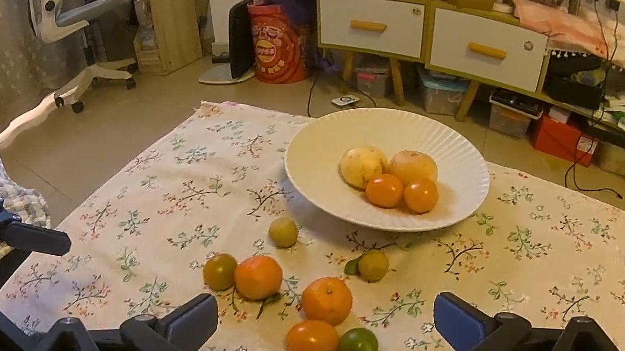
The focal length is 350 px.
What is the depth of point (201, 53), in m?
1.748
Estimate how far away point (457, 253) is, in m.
0.302
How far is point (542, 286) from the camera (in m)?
0.270
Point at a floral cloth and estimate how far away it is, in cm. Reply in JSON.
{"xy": [548, 253], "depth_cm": 29.7}
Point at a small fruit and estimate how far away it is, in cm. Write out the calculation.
Position in the image: (311, 340)
Endpoints: (285, 340), (339, 340)
Span in the image = 339 - 285 = 54 px
True span ~ 3.8 cm
Distance from the camera = focal length * true span / span in the image = 350 * 3.8 / 54 = 24.6 cm
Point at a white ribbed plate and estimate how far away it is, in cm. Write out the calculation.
Position in the image: (317, 150)
Endpoints: (287, 149), (488, 189)
Span in the image = sqrt((488 - 287)**2 + (189 - 149)**2) = 205 px
True span ~ 21.0 cm
Distance from the camera = focal length * true span / span in the image = 350 * 21.0 / 205 = 35.9 cm
